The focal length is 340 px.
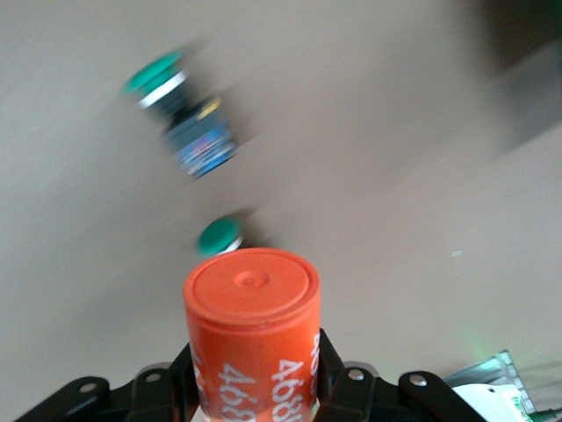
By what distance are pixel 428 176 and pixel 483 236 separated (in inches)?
4.06

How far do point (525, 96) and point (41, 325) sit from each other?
49.1 centimetres

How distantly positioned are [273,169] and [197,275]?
17.1cm

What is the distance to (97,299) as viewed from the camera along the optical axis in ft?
1.087

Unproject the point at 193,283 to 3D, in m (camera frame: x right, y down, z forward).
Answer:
(-0.031, 0.024, 0.118)

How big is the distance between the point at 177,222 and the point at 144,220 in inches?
1.10

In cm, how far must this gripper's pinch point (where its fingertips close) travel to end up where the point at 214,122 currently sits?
14.5

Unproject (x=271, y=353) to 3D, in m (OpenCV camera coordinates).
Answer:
(-0.004, 0.042, 0.103)

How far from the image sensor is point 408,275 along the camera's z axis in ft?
1.178

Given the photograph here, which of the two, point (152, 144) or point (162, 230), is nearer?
point (152, 144)

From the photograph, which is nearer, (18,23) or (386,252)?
(18,23)

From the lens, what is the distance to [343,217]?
12.31 inches

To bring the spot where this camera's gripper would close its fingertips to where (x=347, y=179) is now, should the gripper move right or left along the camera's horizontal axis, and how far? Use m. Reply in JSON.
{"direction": "right", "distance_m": 0.065}

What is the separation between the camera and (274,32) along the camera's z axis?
0.230 metres

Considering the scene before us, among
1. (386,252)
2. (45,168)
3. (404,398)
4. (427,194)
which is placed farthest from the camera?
(386,252)

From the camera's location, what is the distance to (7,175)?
260 millimetres

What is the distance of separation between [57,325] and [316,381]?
330 millimetres

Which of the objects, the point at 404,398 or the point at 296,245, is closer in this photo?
the point at 404,398

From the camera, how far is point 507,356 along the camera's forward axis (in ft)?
1.493

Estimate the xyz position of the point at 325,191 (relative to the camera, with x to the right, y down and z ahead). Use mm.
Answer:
(36, -21, 297)

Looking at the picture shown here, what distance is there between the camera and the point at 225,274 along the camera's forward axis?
0.400 feet

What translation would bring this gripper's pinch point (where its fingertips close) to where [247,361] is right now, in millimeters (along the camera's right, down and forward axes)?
(-1, -18, -61)

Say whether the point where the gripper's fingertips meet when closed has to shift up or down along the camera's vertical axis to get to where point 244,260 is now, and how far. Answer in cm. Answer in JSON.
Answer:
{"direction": "up", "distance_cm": 4.5}

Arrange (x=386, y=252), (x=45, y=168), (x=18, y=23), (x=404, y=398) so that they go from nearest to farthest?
(x=404, y=398)
(x=18, y=23)
(x=45, y=168)
(x=386, y=252)

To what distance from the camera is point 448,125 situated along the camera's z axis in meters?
0.277

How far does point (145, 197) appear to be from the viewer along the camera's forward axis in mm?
282

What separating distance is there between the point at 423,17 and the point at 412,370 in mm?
411
